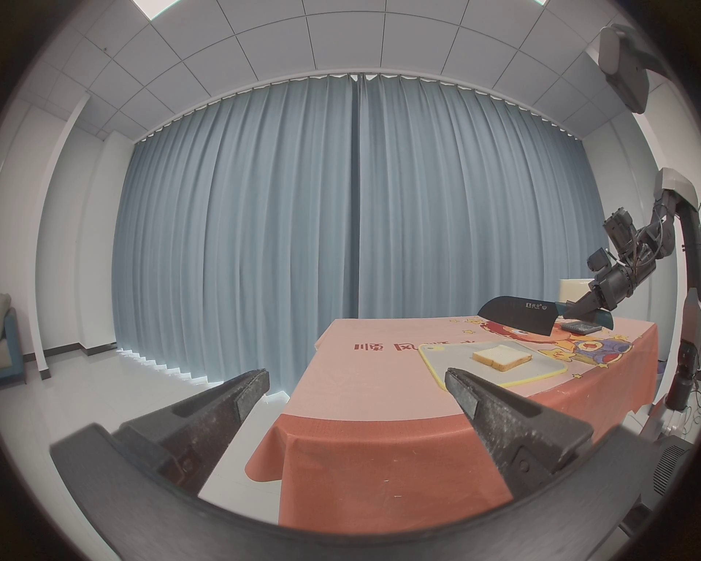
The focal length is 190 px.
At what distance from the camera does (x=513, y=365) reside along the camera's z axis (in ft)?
0.810

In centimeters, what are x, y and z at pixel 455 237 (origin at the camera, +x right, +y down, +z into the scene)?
(73.5, -28.5, 121.0)

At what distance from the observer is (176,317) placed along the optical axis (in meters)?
1.286

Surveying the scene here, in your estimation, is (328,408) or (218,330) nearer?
(328,408)

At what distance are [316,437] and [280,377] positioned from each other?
1370 mm

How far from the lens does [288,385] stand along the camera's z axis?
1.255 metres

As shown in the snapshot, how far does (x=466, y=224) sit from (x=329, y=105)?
147.1 cm

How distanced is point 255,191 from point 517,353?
164.9cm

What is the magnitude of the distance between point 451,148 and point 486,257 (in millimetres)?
900

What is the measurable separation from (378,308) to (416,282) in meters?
0.312

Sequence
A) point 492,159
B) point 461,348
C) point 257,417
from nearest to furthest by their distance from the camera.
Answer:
point 461,348 → point 257,417 → point 492,159

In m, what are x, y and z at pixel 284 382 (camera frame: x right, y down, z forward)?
(-0.487, 0.781, 1.280)

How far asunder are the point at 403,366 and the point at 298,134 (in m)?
1.651

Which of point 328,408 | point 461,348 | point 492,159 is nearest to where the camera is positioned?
point 328,408

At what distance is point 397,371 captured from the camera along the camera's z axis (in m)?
0.296

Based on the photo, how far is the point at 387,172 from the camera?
1.208 m

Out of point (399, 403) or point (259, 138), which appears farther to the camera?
point (259, 138)

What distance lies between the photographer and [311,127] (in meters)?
1.265

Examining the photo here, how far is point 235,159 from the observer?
50.69 inches

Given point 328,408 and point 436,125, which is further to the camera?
point 436,125

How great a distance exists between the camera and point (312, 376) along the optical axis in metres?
0.281

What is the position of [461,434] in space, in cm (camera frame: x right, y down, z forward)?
(11.5, 16.0, 14.4)

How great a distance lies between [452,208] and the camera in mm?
1213
